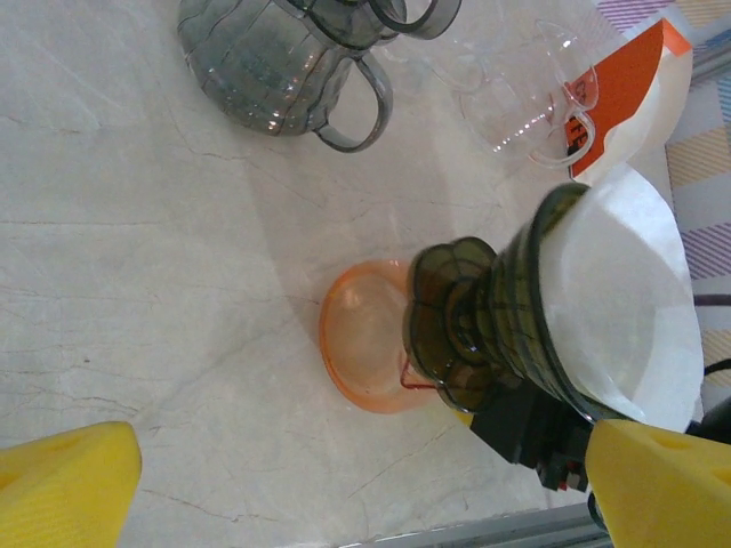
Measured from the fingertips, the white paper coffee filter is 15 cm away.
